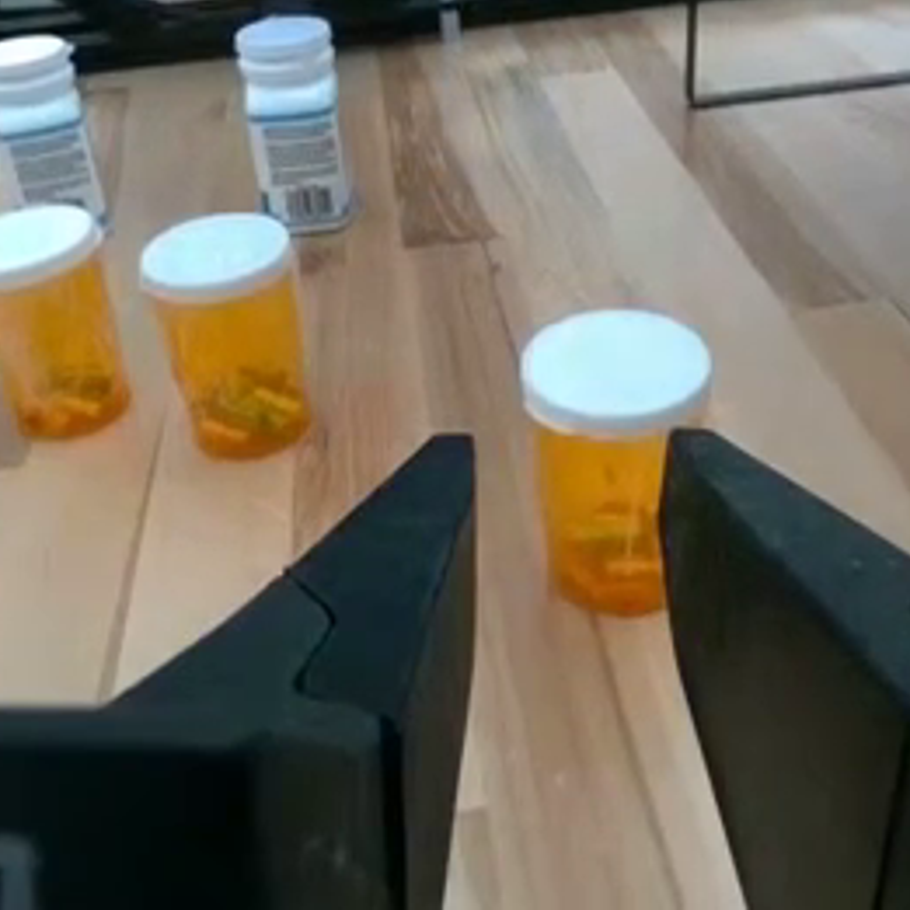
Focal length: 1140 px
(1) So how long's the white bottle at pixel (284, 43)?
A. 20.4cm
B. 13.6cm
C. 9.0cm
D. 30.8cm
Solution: C
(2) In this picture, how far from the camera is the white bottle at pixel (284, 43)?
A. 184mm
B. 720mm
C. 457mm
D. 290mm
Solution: C
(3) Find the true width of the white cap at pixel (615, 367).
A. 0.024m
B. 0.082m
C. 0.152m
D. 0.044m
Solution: D
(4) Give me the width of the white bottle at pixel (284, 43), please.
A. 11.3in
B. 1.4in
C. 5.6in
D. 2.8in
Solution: B
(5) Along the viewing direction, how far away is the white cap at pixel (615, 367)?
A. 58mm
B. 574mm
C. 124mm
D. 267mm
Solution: D
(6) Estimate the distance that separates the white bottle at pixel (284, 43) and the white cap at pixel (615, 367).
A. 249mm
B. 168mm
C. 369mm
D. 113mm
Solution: A
